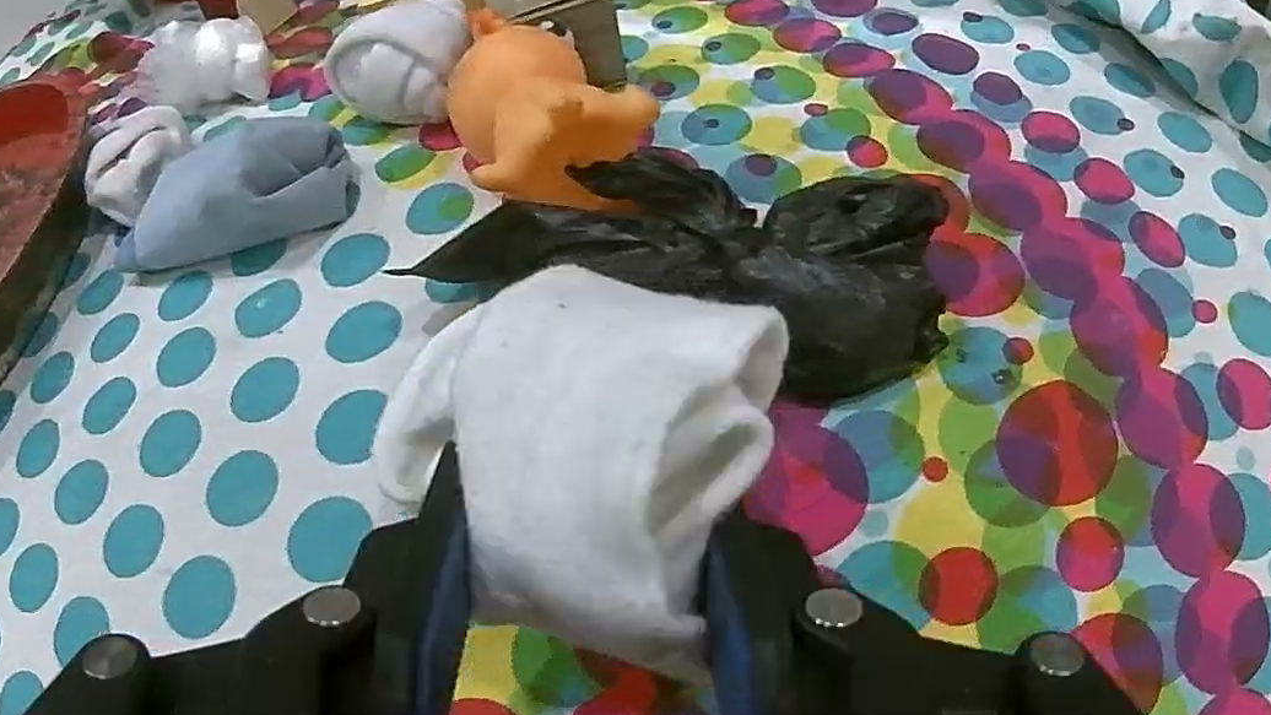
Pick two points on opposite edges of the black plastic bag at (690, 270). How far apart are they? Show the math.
Real span ≈ 12.3 cm
Endpoints: (448, 242), (946, 300)
Span in pixels = √((946 - 448)² + (300 - 242)²) = 501 px
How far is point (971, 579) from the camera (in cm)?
13.7
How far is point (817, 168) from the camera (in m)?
0.233
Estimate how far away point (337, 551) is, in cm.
17.2
